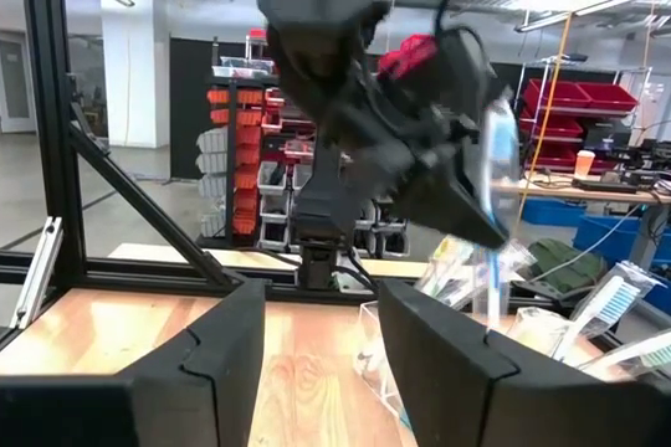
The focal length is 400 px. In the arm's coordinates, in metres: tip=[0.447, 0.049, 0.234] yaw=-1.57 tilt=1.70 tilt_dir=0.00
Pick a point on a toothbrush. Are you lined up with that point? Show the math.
Toothbrush: pixel (608, 306)
Where the gripper would land if lowered straight down: below the image
Offset right in the image ≈ 0.207 m
Offset up in the image ≈ 0.139 m
Image right, in the arm's axes = (cos(yaw), sin(yaw)) = (cos(-1.57), sin(-1.57)) = (0.001, -1.000)
Image up, in the arm's axes = (-sin(yaw), cos(yaw)) = (1.000, 0.001)
Move = offset right × image right + offset up × image up = 0.207 × (0.001, -1.000) + 0.139 × (1.000, 0.001) = (0.139, -0.207) m
Goal = tip + move = (0.447, 0.049) + (0.139, -0.207) = (0.586, -0.158) m
Distance to move = √(0.139² + (-0.207)²) = 0.249 m
Lined up (within 0.02 m)? 0.249 ≥ 0.02, so no
